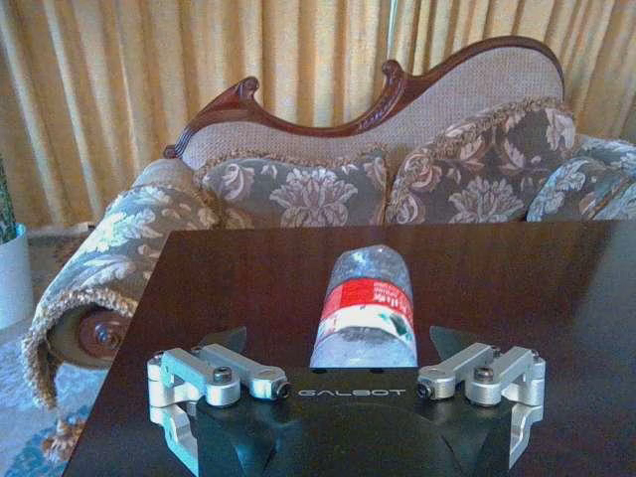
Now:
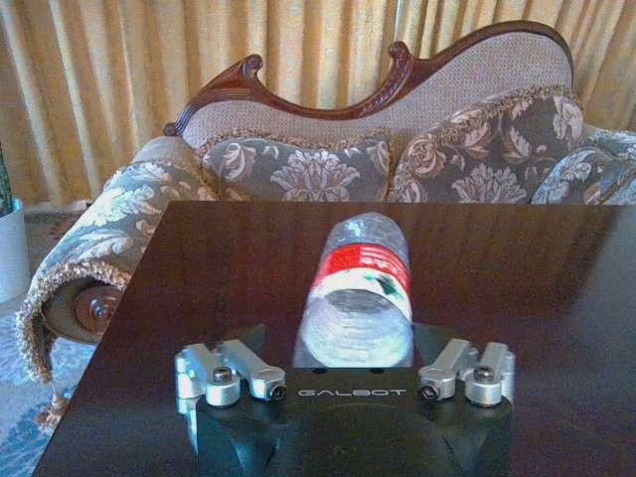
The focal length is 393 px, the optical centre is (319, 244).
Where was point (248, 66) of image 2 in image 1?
[245, 88]
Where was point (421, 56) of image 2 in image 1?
[414, 72]
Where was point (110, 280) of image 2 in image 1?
[114, 306]
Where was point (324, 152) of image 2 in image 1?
[321, 170]
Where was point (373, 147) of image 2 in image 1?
[369, 163]
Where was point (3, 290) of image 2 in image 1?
[5, 315]
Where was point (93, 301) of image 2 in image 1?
[97, 326]
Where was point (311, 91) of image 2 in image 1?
[307, 110]
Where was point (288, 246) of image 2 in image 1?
[287, 274]
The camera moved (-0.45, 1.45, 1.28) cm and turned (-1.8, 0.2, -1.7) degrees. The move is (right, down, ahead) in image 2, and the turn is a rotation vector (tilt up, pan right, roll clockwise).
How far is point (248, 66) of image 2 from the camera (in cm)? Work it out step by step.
Match in image 1: (245, 88)
Lens distortion: small
Without the rotation = (245, 88) rotated by (1.8, -0.2, 1.7) degrees = (248, 71)
Disparity in y = 71 - 66 = 5 px, too small to triangulate
Estimated depth ≈ 145.8 cm
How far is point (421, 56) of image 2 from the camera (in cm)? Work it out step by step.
Match in image 1: (414, 72)
Lens distortion: small
Without the rotation = (414, 72) rotated by (1.8, -0.2, 1.7) degrees = (419, 60)
Disparity in y = 60 - 56 = 4 px, too small to triangulate
Estimated depth ≈ 201.7 cm
